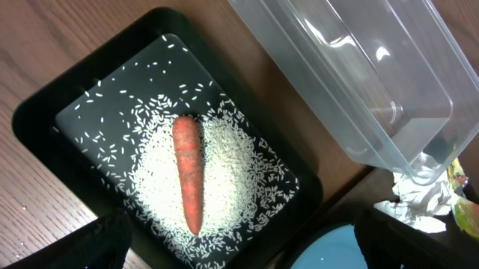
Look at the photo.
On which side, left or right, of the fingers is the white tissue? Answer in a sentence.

The side of the gripper that the white tissue is on is the right.

